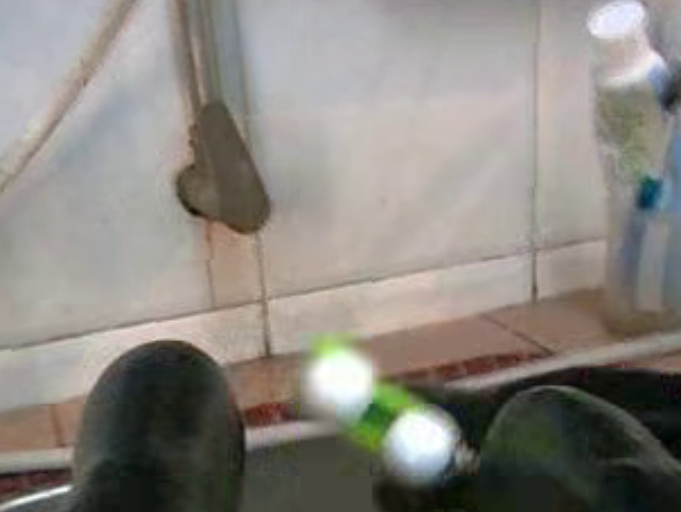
Question: Tell me the distance from the viewpoint to the point at (499, 77).
[A] 38.7 inches [B] 13.6 inches [C] 22.9 inches
Answer: C

Question: depth from camera for the point at (614, 497)
[A] 2.9 inches [B] 1.0 inches [C] 0.6 inches [D] 1.7 inches
Answer: A

Question: In this picture, how far from the camera is the point at (32, 504)?
[A] 6.6 inches [B] 16.7 inches [C] 10.5 inches [D] 26.6 inches
Answer: B

